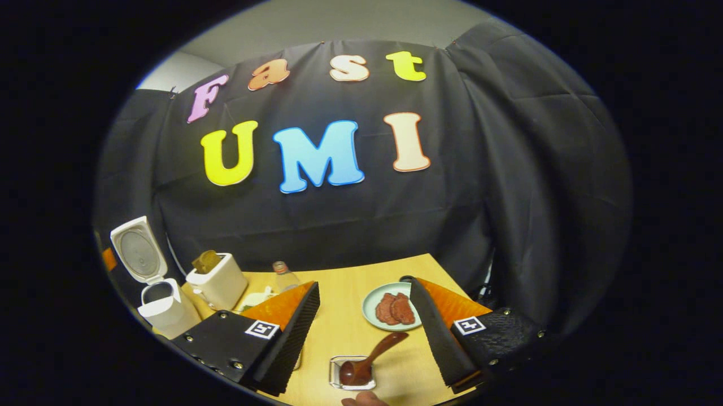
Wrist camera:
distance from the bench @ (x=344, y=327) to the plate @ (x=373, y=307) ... 101 mm.
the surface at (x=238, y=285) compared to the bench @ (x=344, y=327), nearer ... The bench @ (x=344, y=327).
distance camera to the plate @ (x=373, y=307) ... 423 mm.
